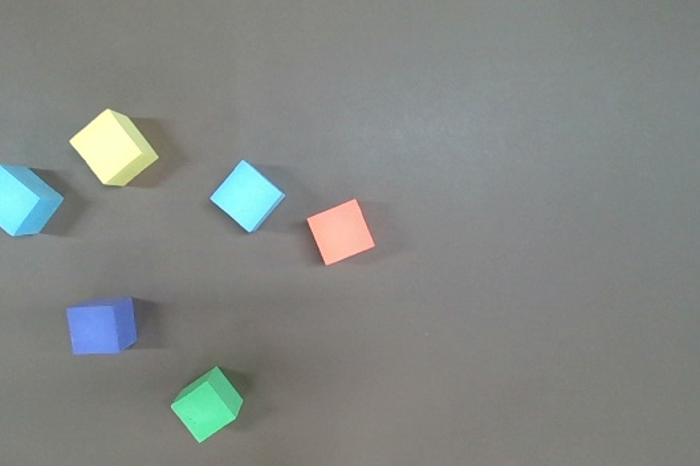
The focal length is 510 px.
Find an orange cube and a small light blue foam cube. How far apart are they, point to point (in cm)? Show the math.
Orange cube: at (338, 228), depth ≈ 60.4 cm
Small light blue foam cube: at (247, 197), depth ≈ 59.6 cm
Gap in the image plane ≈ 11.2 cm
Depth gap = 60.4 − 59.6 = 0.8 cm
Straight-line distance = √(gap in the image plane² + depth gap²) = √(11.2² + 0.8²) = 11.2 cm
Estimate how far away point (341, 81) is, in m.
0.626
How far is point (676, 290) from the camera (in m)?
0.663
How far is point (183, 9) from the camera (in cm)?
61.5
